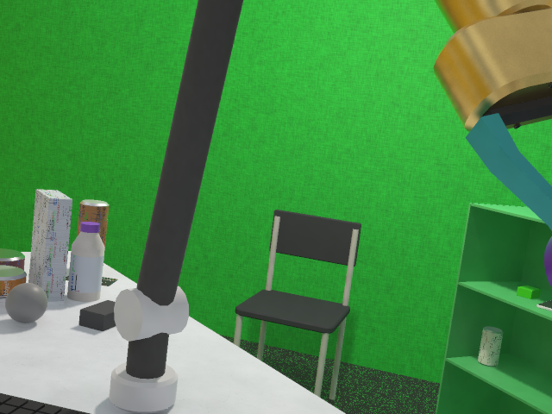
How far from the camera would you say the ball at (26, 303) is in centimetres? Answer in a sentence.
The camera sees the ball at (26, 303) at a depth of 94.9 centimeters.
Which object lies further away from the lens, the spot at pixel (19, 369) or the box at (50, 242)? Answer in a sentence.
Checking the spot at pixel (19, 369) against the box at (50, 242), the farther from the camera turns out to be the box at (50, 242).
How far does the spot at pixel (201, 39) lie from the point of view of this shot in centimetres? Answer in a sentence.
From the viewpoint of this photo, the spot at pixel (201, 39) is 66.0 centimeters away.
